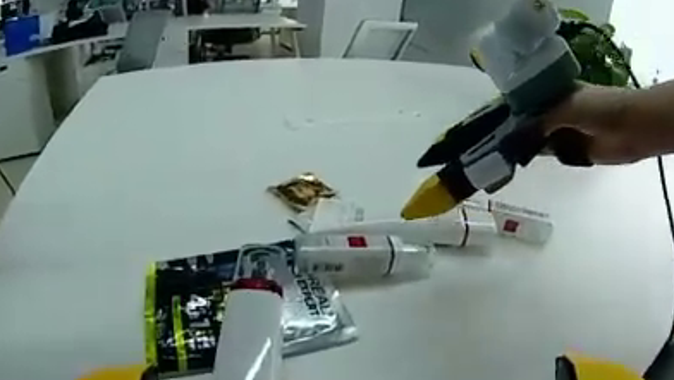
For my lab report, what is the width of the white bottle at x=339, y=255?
3.8 cm
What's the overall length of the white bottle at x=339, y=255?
11.8 cm
